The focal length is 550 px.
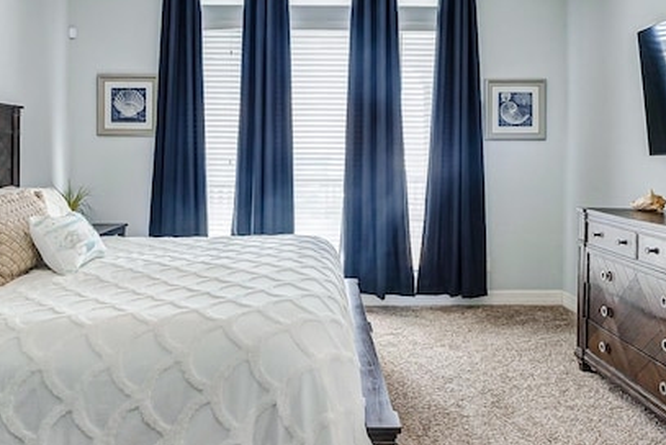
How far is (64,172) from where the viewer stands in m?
4.45

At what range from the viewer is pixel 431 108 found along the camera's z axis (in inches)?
177

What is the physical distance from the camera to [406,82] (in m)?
4.52

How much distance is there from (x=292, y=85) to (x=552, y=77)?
2.20 meters

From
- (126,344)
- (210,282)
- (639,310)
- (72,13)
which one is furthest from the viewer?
(72,13)

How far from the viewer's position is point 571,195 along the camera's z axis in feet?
14.8

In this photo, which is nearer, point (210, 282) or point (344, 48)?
point (210, 282)

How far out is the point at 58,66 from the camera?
4.29m

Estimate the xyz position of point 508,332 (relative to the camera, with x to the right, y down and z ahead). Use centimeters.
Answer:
(124, 77, 391)

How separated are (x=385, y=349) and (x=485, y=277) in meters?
1.37

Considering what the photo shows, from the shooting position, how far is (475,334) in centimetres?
387

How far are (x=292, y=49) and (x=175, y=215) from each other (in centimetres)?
166

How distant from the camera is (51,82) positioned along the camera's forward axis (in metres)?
4.20

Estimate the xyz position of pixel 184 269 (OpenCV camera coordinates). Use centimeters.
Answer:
(-60, 18, 224)

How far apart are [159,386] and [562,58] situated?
13.9ft

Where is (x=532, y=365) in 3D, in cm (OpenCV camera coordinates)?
(119, 85, 332)

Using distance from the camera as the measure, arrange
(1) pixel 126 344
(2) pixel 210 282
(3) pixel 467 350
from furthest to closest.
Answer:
(3) pixel 467 350 → (2) pixel 210 282 → (1) pixel 126 344

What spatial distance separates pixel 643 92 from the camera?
3254 mm

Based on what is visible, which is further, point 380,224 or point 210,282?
point 380,224

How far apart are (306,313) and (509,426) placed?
1.44 metres

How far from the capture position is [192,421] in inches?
59.0

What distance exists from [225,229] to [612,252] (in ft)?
9.59

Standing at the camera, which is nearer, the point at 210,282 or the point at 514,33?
the point at 210,282
